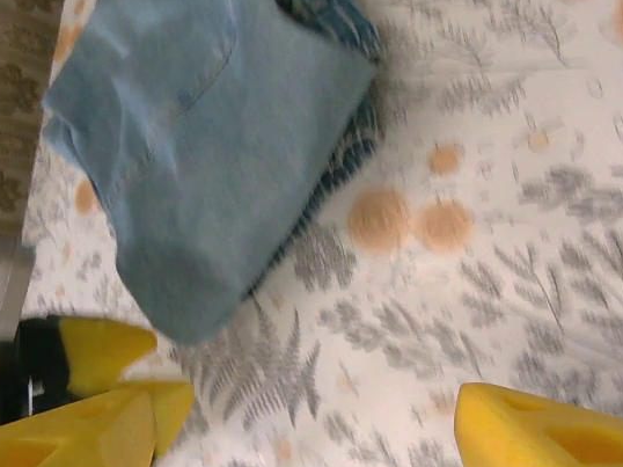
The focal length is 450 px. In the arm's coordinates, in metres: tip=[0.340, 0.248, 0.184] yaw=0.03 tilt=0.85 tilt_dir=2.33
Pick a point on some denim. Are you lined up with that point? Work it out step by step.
Denim: pixel (202, 109)
Going straight down, the gripper lands at: (506, 345)
Gap right in the picture ~ -0.160 m
Gap up in the picture ~ 0.152 m
Picture right, in the arm's axes = (cos(yaw), sin(yaw)) = (cos(0.03), sin(0.03)) = (1.000, 0.030)
Picture up, in the arm's axes = (-sin(yaw), cos(yaw)) = (-0.030, 1.000)
Move = gap right * picture right + gap up * picture up = -0.160 * (1.000, 0.030) + 0.152 * (-0.030, 1.000) = (-0.165, 0.147) m
Target = tip + move = (0.340, 0.248) + (-0.165, 0.147) = (0.175, 0.395) m
Distance to move = sqrt((-0.165)**2 + 0.147**2) = 0.221 m
Lined up (within 0.02 m)? 0.221 >= 0.02, so no
